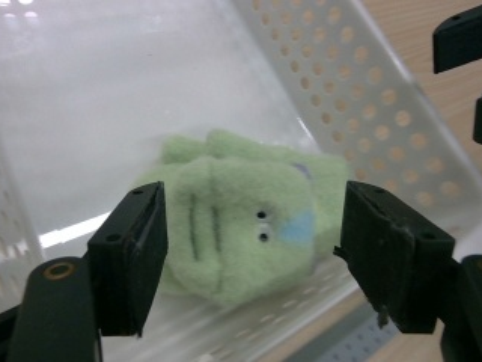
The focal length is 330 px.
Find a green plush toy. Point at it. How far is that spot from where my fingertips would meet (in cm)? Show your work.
Where the fingertips would meet: pixel (258, 202), depth ≈ 11.4 cm
Green plush toy: pixel (243, 227), depth ≈ 15.3 cm
Forward = object depth - fingertip depth = 15.3 - 11.4 = 3.9 cm
Right of the fingertips ≈ -0.4 cm
Down from the fingertips ≈ 1.4 cm
Total distance = sqrt(forward^2 + right^2 + down^2) = sqrt(3.9^2 + (-0.4)^2 + 1.4^2) = 4.2 cm
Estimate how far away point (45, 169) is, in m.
0.181
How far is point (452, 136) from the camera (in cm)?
17.0
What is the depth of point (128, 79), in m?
0.217
